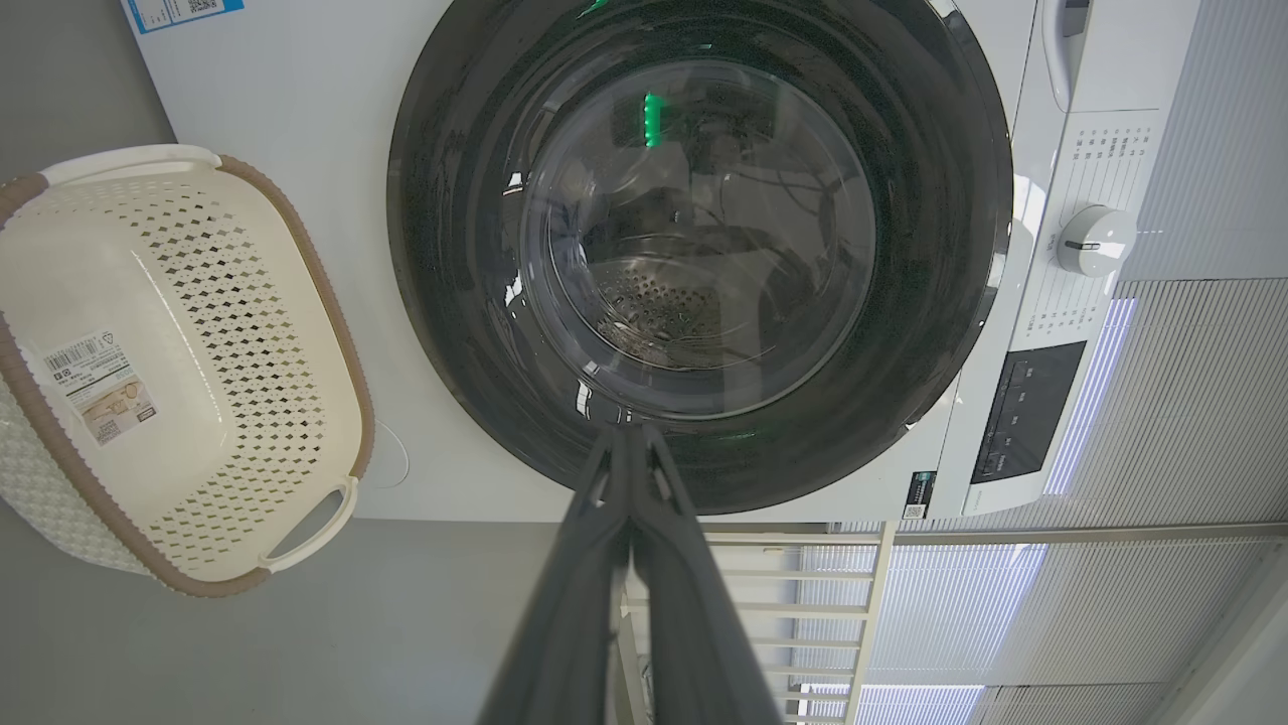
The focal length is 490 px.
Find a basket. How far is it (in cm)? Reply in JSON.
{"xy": [185, 404], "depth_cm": 42.4}
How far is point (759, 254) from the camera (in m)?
0.426
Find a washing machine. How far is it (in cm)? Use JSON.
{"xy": [708, 220], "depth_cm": 42.1}
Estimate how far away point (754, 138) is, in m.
0.384
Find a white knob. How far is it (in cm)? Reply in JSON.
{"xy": [1098, 238], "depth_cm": 35.9}
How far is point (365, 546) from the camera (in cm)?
65.4
